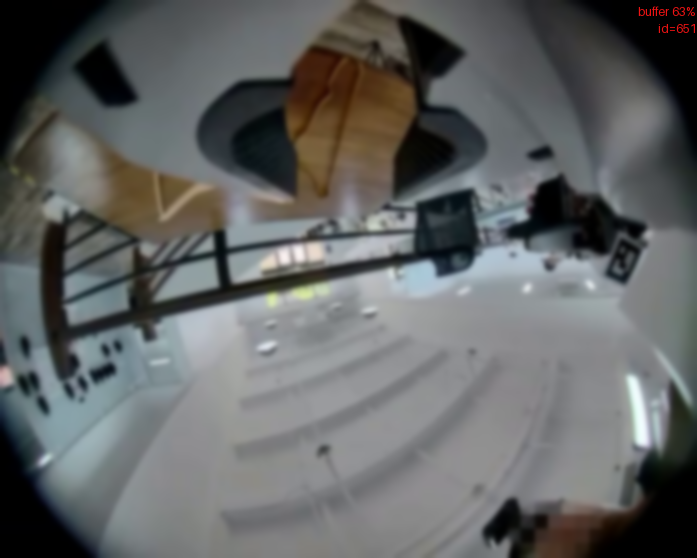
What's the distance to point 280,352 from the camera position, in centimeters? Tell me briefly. 495 centimeters.
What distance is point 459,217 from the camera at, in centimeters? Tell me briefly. About 91 centimeters from the camera.
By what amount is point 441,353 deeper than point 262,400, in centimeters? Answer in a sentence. Point 441,353 is farther by 61 centimeters.
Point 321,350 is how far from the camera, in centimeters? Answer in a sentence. That's 493 centimeters.
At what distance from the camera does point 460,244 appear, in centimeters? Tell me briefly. Looks like 96 centimeters.
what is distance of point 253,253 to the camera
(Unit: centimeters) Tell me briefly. Roughly 192 centimeters.
